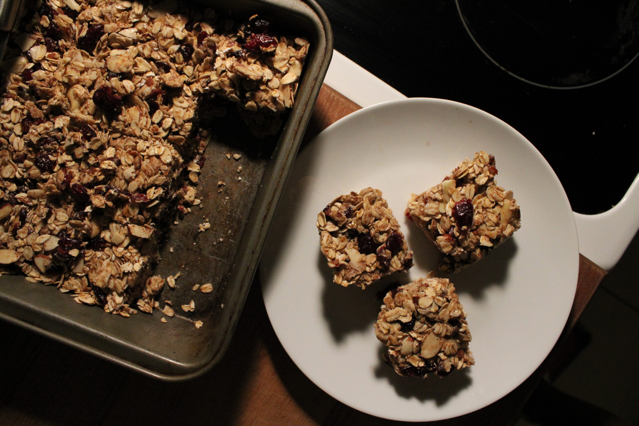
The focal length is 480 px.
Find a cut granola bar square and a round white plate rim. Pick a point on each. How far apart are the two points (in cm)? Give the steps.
Cut granola bar square: at (466, 213), depth ≈ 27.6 cm
Round white plate rim: at (563, 208), depth ≈ 30.0 cm
Difference in the image plane ≈ 6.9 cm
Depth difference = 30.0 − 27.6 = 2.4 cm
Distance = √(difference in the image plane² + depth difference²) = √(6.9² + 2.4²) = 7.3 cm
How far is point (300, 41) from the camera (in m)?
0.270
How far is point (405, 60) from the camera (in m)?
0.373
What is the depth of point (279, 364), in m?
0.323
